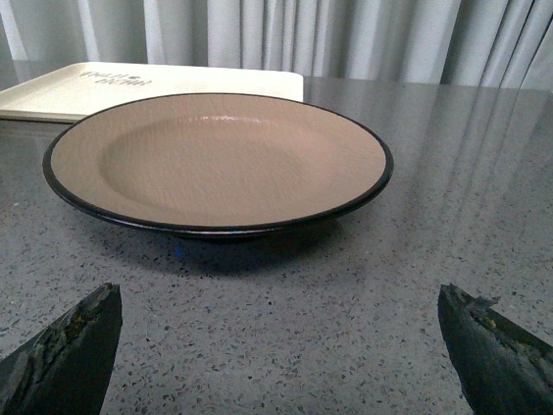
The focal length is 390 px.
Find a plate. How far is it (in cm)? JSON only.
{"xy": [207, 166], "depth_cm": 29.7}
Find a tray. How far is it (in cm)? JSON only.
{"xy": [80, 89], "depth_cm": 58.0}
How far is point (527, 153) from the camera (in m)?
0.388
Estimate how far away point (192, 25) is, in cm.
67.2
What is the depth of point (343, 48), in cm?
66.9
